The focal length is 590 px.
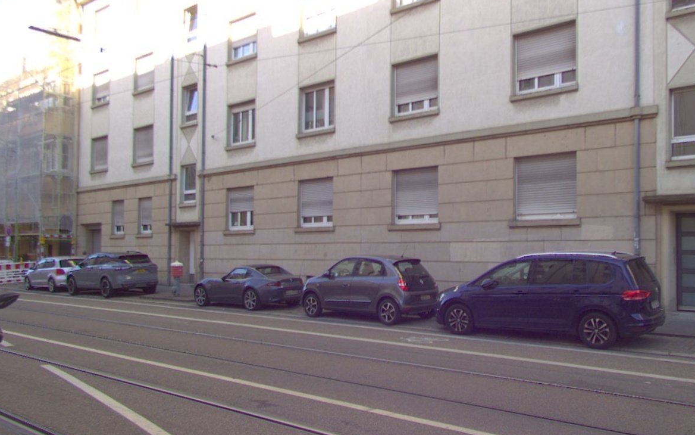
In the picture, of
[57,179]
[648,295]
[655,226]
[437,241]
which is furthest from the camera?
[57,179]

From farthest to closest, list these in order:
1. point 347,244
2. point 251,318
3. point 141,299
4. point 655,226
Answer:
1. point 141,299
2. point 347,244
3. point 251,318
4. point 655,226

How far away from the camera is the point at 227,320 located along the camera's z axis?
47.9 feet

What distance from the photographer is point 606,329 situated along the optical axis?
992 cm

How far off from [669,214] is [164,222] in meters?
20.5

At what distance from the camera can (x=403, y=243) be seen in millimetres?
17746

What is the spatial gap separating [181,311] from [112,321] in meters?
3.67

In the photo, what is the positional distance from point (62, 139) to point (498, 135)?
81.0ft

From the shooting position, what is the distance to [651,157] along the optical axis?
1314 centimetres

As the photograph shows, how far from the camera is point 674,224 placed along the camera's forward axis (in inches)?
511

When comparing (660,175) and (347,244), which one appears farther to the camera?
(347,244)

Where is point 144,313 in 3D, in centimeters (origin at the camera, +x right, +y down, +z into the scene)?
(-534, 249, 1605)

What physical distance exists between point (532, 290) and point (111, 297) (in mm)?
16366

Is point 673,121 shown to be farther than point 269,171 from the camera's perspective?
No

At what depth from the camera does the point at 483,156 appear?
16067 millimetres

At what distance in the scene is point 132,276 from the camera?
72.0ft

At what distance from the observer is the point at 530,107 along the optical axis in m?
15.2

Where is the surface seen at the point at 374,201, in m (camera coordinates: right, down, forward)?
(0.87, -0.48, 18.59)

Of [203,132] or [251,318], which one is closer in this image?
[251,318]

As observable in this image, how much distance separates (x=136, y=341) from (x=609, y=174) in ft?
35.6

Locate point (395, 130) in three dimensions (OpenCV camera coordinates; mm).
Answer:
(1486, -2594, 18198)

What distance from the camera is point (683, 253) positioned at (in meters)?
13.0

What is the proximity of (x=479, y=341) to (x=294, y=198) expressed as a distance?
11397 millimetres
